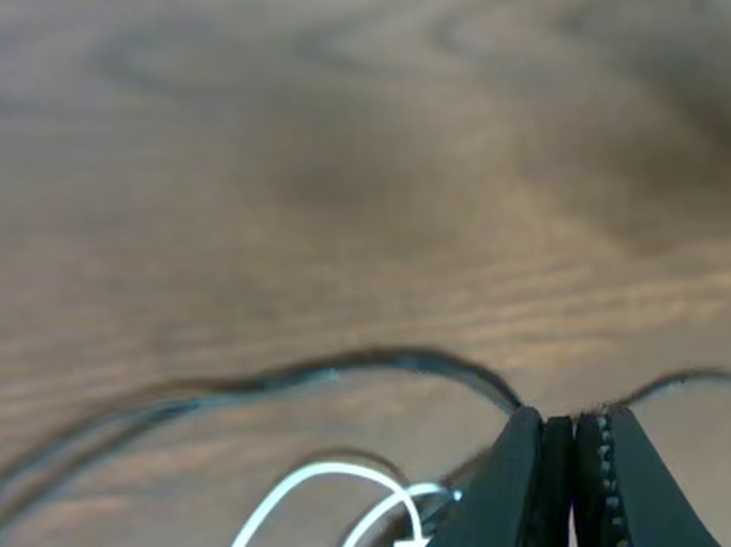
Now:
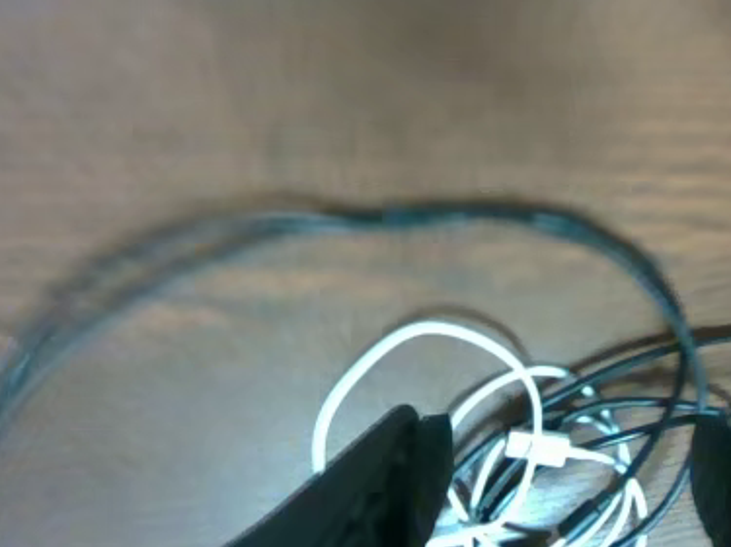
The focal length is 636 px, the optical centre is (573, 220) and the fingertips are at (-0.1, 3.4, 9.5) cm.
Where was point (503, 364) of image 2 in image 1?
[385, 489]
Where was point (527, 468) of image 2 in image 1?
out of view
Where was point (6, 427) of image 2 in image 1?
out of view
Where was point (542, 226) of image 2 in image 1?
[401, 366]
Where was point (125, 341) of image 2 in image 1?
[26, 542]
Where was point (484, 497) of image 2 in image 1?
out of view
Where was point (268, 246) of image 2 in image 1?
[161, 429]
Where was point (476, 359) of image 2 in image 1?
[360, 489]
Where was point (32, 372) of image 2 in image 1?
out of view
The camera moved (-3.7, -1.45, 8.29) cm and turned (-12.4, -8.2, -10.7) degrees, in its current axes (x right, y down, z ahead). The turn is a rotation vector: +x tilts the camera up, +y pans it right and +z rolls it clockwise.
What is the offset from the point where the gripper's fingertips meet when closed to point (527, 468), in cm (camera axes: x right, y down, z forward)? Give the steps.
Same point in image 1: out of view, so can't triangulate
Estimated depth ~ 27.5 cm
Right of the camera = (x - centre x) * depth / focal length = (527 - 573) * 27.5 / 636 = -2.0 cm
Down from the camera = (y - centre y) * depth / focal length = (468 - 220) * 27.5 / 636 = 10.7 cm
From the fingertips = (right, down, depth) - fingertips = (-2.0, 10.7, 27.5) - (-0.1, 3.4, 9.5) = (-1.9, 7.3, 18.0) cm
Would closing now pinch that exact spot? no
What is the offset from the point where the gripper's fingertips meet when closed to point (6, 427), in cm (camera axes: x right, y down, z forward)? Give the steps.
Same point in image 1: out of view, so can't triangulate
Estimated depth ~ 24.2 cm
Right of the camera ~ -21.9 cm
Down from the camera ~ 8.0 cm
From the fingertips = (right, down, depth) - fingertips = (-21.9, 8.0, 24.2) - (-0.1, 3.4, 9.5) = (-21.8, 4.6, 14.7) cm
Would closing now pinch that exact spot? no
